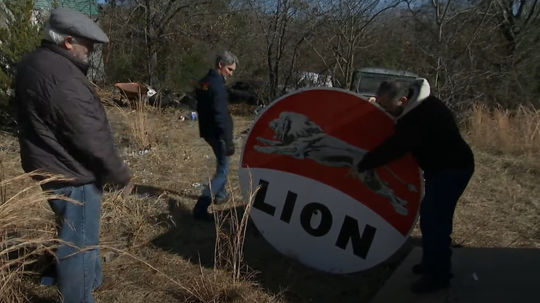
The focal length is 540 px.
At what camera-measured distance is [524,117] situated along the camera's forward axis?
9.11 meters

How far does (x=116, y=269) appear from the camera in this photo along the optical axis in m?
3.99

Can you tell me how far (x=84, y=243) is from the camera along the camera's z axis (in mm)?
3047

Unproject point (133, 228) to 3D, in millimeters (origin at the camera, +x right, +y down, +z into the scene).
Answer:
(-1132, 639, 4512)

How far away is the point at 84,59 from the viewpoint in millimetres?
2953

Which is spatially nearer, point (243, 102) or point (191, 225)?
point (191, 225)

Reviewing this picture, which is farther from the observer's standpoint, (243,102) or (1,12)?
(243,102)

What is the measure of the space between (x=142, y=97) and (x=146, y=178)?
3635 millimetres

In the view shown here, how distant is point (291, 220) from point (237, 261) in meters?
0.50

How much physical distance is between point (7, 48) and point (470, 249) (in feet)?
26.2

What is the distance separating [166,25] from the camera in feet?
51.8

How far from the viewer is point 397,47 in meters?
12.0

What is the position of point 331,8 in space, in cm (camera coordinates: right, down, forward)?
(119, -278, 1060)

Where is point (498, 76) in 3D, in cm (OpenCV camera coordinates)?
(497, -163, 1184)

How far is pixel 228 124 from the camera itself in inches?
194

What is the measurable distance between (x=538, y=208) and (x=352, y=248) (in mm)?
2943

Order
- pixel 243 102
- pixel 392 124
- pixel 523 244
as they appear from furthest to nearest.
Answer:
pixel 243 102, pixel 523 244, pixel 392 124

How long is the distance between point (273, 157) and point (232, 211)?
1.32m

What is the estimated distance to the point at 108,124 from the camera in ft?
9.70

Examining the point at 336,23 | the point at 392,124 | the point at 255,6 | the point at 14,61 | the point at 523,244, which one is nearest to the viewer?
the point at 392,124

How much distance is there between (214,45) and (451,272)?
13295 millimetres

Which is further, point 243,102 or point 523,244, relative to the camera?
point 243,102

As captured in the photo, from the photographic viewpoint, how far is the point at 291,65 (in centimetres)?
1284
